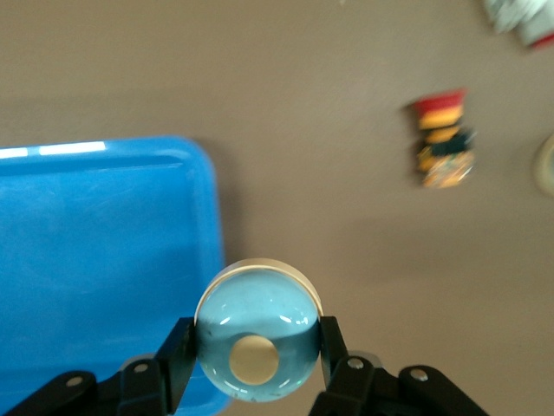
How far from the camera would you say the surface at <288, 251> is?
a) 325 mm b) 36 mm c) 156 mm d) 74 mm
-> a
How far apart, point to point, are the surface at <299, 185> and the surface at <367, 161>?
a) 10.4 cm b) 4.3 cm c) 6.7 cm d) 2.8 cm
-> c
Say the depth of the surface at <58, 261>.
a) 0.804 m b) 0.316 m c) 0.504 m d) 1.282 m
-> b
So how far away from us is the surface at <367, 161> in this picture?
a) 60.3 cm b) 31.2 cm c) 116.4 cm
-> b
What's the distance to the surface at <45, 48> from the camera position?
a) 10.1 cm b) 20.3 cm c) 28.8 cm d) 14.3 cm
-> c
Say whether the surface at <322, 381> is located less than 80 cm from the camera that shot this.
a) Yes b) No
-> a
